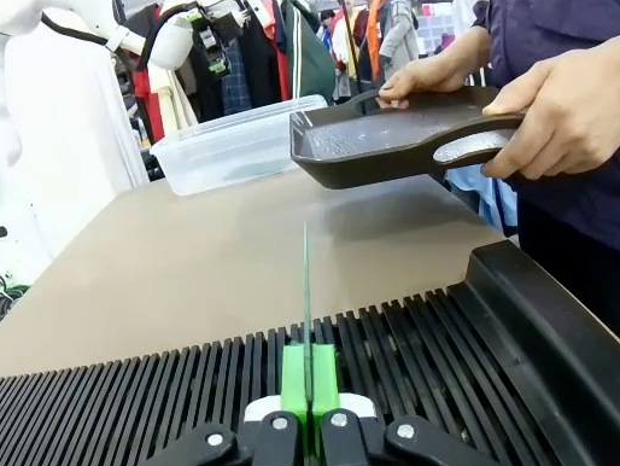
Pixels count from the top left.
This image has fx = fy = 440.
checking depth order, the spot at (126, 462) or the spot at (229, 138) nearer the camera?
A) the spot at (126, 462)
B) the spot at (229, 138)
A) the spot at (126, 462)
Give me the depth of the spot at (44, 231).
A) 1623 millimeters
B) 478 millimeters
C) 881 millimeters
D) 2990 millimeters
C) 881 millimeters
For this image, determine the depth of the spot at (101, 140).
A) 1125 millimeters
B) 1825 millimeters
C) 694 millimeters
B) 1825 millimeters
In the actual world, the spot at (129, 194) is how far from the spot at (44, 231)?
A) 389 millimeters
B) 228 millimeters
B) 228 millimeters
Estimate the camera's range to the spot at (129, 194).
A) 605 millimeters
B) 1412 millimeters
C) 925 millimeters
C) 925 millimeters
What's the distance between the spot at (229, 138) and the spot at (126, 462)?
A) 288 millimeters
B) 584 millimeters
B) 584 millimeters
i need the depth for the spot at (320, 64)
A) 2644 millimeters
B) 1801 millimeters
B) 1801 millimeters
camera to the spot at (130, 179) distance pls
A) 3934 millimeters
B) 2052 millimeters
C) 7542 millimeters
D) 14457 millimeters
B) 2052 millimeters
